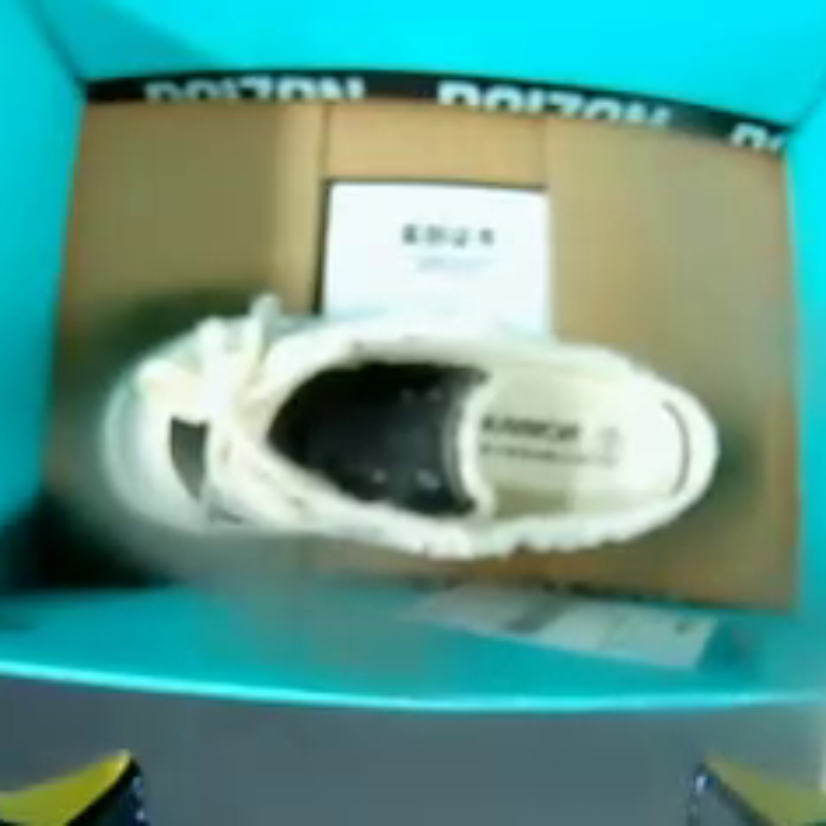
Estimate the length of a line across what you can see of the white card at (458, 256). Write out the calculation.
True span ≈ 10.8 cm
Endpoints: (327, 249), (548, 262)
Apparent span = √((548 − 327)² + (262 − 249)²) = 221 px
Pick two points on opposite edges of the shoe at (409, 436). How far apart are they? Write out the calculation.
True span ≈ 8.7 cm
Endpoints: (397, 547), (423, 324)
Apparent span = √((423 − 397)² + (547 − 324)²) = 225 px
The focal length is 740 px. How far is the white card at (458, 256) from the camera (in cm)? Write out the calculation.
Distance from the camera = focal length × true span / apparent span = 740 × 10.8 / 221 = 36.2 cm
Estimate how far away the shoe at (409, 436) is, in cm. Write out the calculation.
Distance from the camera = focal length × true span / apparent span = 740 × 8.7 / 225 = 28.6 cm
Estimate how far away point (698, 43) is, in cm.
27.1
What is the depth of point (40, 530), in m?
0.34
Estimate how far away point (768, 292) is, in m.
0.34
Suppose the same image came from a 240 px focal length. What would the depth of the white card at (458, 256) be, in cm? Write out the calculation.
Distance from the camera = focal length × true span / apparent span = 240 × 10.8 / 221 = 11.7 cm
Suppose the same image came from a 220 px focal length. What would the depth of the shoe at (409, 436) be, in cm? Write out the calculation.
Distance from the camera = focal length × true span / apparent span = 220 × 8.7 / 225 = 8.5 cm
